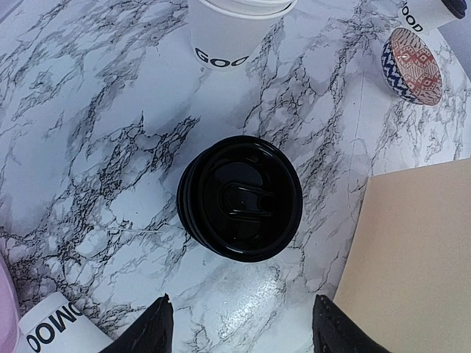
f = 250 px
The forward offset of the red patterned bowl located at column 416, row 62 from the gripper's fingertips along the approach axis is 27.8 cm.
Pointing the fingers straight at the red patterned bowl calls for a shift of 27.2 cm right and 13.5 cm up.
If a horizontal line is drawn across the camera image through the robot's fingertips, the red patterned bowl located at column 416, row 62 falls above it.
